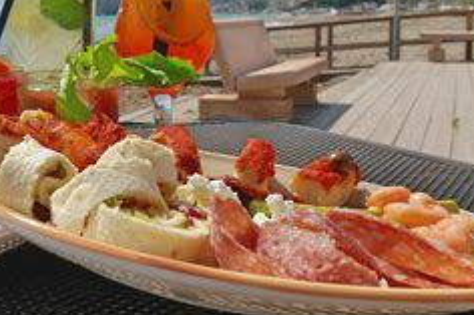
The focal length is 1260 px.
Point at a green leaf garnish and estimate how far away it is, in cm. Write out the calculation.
Location: (117, 73)
Opposite edges: (61, 85), (189, 63)
Apparent size = √((189 − 61)² + (85 − 63)²) = 130 px
Real size ≈ 8.6 cm
Distance = focal length × real size / apparent size = 1260 × 8.6 / 130 = 83.4 cm
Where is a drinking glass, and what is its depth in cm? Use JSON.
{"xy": [163, 13], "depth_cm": 90.1}
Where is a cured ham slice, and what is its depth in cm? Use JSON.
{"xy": [412, 249], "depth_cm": 59.9}
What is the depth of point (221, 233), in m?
0.588
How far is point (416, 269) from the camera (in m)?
0.594
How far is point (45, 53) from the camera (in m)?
0.954
